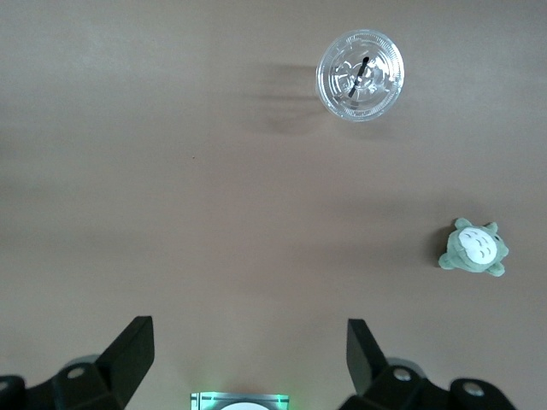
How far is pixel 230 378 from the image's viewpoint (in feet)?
2.09

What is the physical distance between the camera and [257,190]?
544mm

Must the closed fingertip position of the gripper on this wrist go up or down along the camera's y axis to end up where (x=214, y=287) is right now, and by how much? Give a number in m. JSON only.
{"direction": "down", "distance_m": 0.084}

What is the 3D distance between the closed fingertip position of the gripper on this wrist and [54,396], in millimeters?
87

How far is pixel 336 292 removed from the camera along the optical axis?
599 millimetres

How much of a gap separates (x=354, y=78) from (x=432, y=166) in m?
0.26

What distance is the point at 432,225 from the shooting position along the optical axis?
57.1 centimetres

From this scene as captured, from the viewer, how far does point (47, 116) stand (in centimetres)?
50.2

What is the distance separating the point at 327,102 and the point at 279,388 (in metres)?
0.55

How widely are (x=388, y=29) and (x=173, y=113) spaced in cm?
34.8

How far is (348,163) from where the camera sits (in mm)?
539

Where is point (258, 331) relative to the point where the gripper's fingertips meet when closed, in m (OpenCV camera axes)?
(-0.021, 0.174, 0.449)

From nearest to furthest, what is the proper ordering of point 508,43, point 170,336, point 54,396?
point 54,396
point 508,43
point 170,336

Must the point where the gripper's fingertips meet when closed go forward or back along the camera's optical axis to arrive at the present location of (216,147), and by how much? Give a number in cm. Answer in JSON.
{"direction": "forward", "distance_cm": 36.0}

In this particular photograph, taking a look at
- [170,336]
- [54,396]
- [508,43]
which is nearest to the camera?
[54,396]

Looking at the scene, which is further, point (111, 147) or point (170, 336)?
point (170, 336)

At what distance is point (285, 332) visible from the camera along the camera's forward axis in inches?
24.24

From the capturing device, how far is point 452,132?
1.744 ft

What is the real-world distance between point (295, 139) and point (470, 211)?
329 millimetres

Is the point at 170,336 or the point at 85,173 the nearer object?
the point at 85,173

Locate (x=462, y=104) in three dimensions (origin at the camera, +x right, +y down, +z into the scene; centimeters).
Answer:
(29.7, -16.2, 52.1)

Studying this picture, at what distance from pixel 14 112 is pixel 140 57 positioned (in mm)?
212

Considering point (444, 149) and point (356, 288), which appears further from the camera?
point (356, 288)

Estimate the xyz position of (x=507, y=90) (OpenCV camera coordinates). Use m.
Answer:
(0.366, -0.183, 0.518)

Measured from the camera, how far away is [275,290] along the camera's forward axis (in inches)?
23.34

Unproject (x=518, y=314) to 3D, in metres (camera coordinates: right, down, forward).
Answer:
(0.462, 0.207, 0.624)

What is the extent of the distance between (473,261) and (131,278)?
571mm
